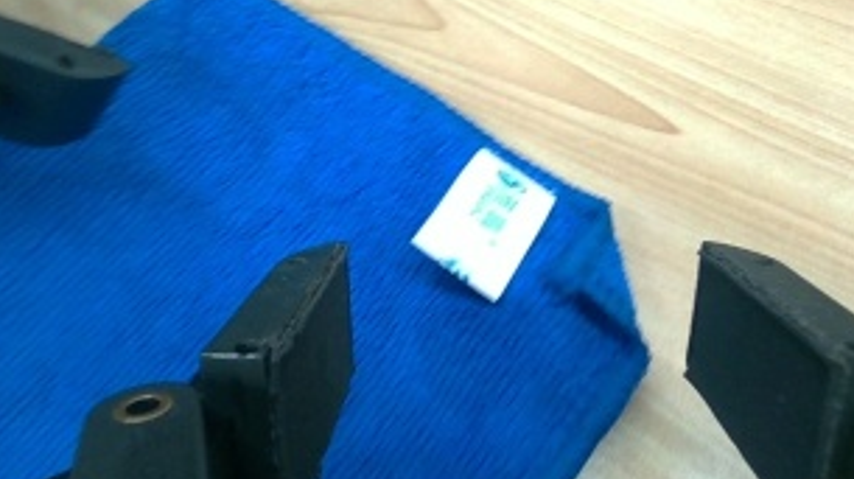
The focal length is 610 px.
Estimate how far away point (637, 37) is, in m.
0.171
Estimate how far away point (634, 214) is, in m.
0.147
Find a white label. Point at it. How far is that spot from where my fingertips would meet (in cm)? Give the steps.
Where the fingertips would meet: pixel (520, 281), depth ~ 11.2 cm
White label: pixel (488, 222), depth ~ 12.7 cm
Forward = object depth - fingertip depth = 12.7 - 11.2 = 1.5 cm
Right of the fingertips ~ -0.5 cm
Down from the fingertips ~ -1.1 cm
Straight-line distance = sqrt(forward**2 + right**2 + down**2) = sqrt(1.5**2 + (-0.5)**2 + (-1.1)**2) = 1.9 cm
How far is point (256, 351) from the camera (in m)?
0.066
